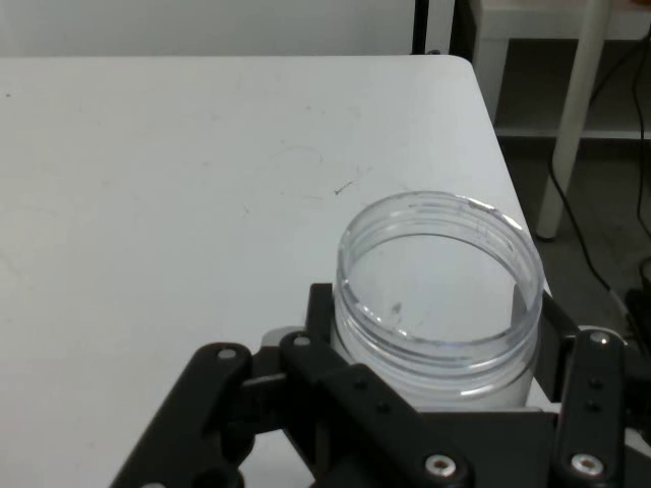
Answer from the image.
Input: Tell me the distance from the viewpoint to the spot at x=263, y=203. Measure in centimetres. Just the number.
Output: 50.8
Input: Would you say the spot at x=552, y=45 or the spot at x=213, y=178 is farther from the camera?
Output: spot at x=552, y=45
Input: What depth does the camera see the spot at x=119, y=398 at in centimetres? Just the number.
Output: 36.7
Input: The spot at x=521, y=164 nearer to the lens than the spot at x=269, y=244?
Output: No
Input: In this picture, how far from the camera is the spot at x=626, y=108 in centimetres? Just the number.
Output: 124.8
